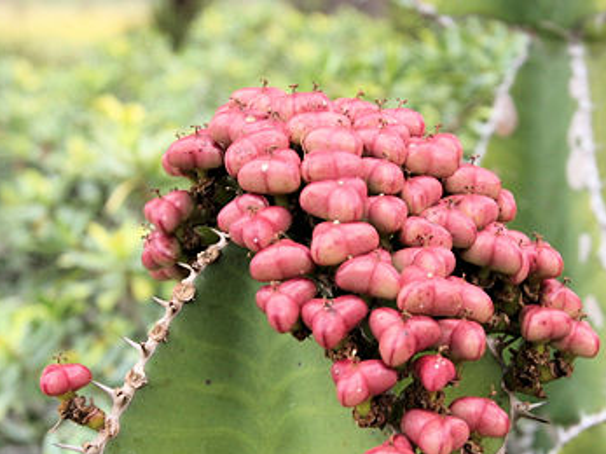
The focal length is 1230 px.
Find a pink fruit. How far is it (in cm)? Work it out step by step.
Position in the image: (446, 299)
Endpoints: (399, 294), (491, 304)
Apparent size = √((491 − 399)² + (304 − 294)²) = 93 px
Real size ≈ 1.7 cm
Distance = focal length × real size / apparent size = 1230 × 1.7 / 93 = 22.5 cm
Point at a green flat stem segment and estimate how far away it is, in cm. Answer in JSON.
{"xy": [245, 435], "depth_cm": 26.3}
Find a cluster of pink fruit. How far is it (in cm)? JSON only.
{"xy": [381, 280], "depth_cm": 22.6}
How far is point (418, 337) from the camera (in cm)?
22.0
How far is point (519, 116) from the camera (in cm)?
38.0
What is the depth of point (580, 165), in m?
0.376
